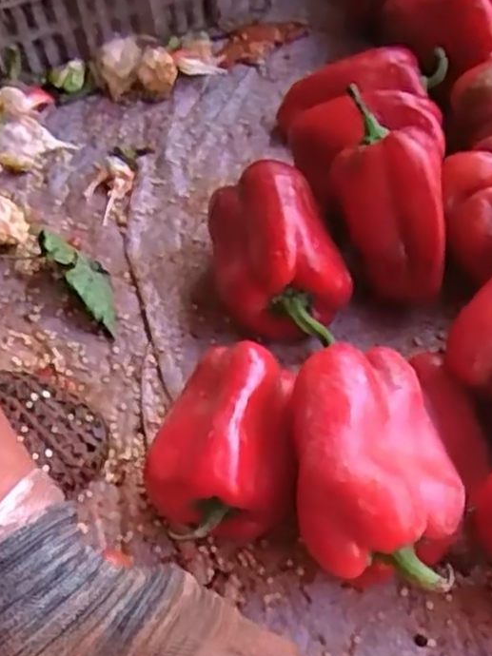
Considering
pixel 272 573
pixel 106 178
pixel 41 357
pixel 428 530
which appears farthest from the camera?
pixel 106 178

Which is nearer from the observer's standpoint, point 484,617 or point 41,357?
point 484,617

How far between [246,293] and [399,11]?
0.308 m

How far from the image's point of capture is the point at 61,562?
0.959 feet

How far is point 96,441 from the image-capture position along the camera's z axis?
466 millimetres

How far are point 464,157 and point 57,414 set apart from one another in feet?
1.025

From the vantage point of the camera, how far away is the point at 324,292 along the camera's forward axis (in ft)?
1.584

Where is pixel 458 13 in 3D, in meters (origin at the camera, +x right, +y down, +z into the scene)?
(0.167, -0.247, 0.601)

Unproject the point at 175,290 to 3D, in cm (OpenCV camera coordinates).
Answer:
(-5.2, -2.7, 55.3)

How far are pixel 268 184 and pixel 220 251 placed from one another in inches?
2.14

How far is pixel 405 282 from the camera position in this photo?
50.9cm

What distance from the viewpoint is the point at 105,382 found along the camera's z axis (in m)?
0.515

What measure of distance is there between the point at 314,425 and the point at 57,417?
17.7cm

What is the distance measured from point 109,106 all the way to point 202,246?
0.185 meters

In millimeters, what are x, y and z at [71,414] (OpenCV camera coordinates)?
(-111, 55, 476)

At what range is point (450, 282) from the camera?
0.517 m

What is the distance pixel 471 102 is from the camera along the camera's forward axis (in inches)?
21.71

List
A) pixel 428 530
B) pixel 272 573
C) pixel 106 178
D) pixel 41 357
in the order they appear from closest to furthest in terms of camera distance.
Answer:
1. pixel 428 530
2. pixel 272 573
3. pixel 41 357
4. pixel 106 178

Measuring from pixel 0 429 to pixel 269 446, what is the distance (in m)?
0.164

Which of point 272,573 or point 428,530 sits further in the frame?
point 272,573

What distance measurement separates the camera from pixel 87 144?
25.49 inches

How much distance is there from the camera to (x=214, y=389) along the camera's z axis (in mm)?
439

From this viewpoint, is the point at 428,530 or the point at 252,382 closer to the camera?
the point at 428,530
